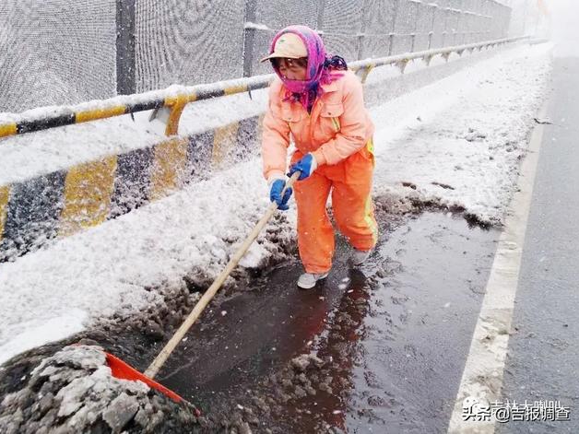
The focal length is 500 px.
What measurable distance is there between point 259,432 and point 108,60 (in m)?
2.53

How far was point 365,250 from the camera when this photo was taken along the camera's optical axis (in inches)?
140

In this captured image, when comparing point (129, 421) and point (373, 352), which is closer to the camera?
point (129, 421)

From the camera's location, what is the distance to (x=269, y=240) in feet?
12.4

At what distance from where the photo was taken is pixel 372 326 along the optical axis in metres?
2.87

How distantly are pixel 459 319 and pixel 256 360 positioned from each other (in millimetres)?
1264

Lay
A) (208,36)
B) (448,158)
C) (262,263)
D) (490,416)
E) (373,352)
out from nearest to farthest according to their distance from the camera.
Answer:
(490,416) < (373,352) < (262,263) < (208,36) < (448,158)

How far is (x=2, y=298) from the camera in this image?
263cm

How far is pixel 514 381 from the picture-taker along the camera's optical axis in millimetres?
2463

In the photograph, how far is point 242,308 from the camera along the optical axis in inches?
119

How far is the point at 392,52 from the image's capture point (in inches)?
397

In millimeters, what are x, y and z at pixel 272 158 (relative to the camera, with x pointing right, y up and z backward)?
(-103, 350, -3004)

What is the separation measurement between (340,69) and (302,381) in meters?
1.78

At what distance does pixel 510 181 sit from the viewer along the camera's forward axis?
5.31 metres

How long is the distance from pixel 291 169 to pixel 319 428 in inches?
58.4

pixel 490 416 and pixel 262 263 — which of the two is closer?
pixel 490 416

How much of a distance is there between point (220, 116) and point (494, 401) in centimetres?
299

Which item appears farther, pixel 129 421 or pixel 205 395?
pixel 205 395

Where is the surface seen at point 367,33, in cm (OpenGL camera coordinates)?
(134, 316, -859)

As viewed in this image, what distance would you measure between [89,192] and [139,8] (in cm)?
134

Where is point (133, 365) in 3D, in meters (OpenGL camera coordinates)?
(-0.76, -0.72, -2.43)

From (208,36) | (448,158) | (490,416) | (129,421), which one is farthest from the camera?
(448,158)

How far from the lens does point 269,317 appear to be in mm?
2966
